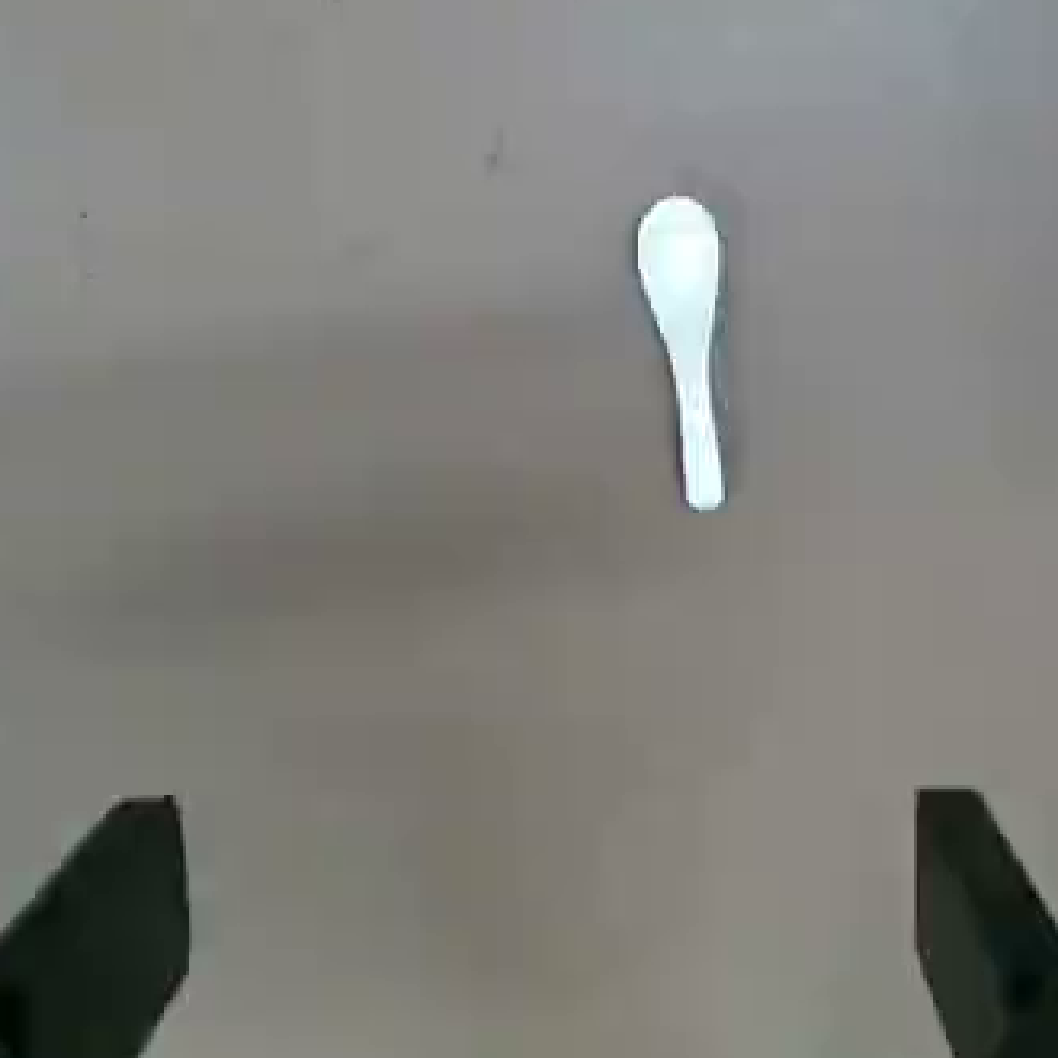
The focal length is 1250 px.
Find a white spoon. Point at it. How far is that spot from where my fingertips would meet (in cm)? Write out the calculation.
Where the fingertips would meet: at (561, 799), depth ≈ 15.6 cm
White spoon: at (678, 232), depth ≈ 55.9 cm
Ahead = object depth - fingertip depth = 55.9 - 15.6 = 40.3 cm
Right of the fingertips ≈ 3.0 cm
Down from the fingertips ≈ -11.4 cm
Distance = √(ahead² + right² + down²) = √(40.3² + 3.0² + (-11.4)²) = 42.0 cm
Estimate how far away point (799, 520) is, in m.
0.593
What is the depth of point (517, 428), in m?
0.587
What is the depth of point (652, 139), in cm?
56.1
